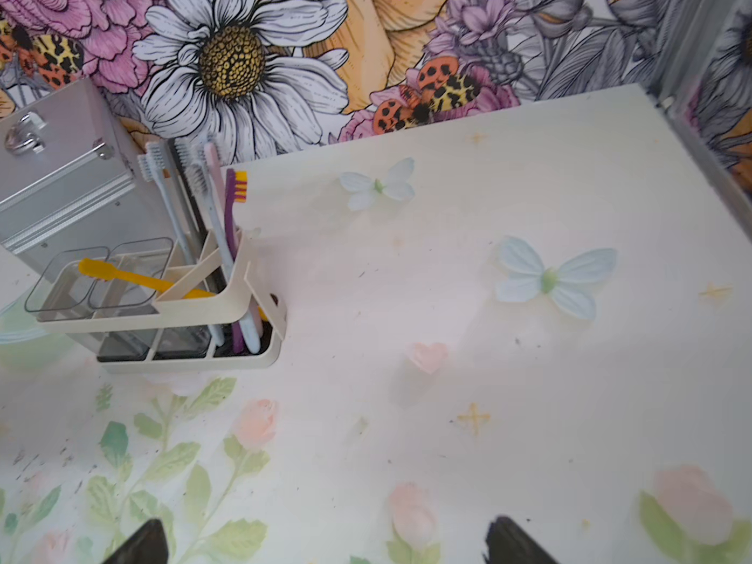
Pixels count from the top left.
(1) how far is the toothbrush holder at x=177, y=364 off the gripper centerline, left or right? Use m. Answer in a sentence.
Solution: The sideways correction needed to align the end effector with the toothbrush holder at x=177, y=364 is 0.169 m left.
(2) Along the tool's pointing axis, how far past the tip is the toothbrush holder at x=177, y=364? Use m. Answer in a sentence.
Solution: Looking down the gripper's axis, the fingertips are behind the toothbrush holder at x=177, y=364 by 0.279 m.
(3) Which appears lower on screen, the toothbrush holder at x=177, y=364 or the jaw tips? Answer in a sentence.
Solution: In the photo, the jaw tips appear lower than the toothbrush holder at x=177, y=364.
